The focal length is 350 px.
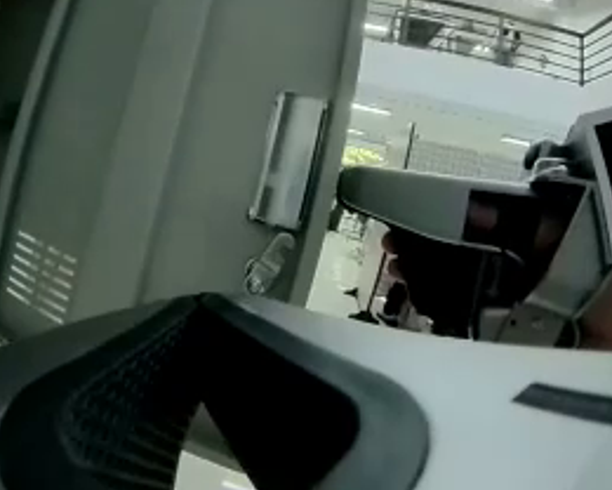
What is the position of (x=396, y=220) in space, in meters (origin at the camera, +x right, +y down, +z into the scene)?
(0.046, -0.011, 0.188)

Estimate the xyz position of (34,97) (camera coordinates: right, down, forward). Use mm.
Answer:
(-218, -107, 213)

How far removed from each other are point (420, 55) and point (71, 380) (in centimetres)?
536.7

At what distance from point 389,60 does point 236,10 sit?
5.026 meters

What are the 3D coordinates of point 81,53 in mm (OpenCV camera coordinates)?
(-185, -152, 223)

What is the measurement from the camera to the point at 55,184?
0.247 m

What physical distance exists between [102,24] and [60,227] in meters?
0.182

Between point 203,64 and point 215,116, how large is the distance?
4.1 cm

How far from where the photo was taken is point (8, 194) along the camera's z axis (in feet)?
0.751

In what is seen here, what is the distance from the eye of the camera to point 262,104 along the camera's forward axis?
8.91 inches

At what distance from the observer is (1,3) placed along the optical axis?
0.657ft

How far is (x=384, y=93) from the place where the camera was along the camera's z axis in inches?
184.29

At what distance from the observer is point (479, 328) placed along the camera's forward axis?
0.195 m

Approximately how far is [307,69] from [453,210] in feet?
0.423

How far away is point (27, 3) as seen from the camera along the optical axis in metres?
0.203

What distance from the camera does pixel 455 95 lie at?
4.547 metres

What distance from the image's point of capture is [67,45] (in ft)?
0.716

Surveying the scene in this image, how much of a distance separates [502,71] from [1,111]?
18.799 ft
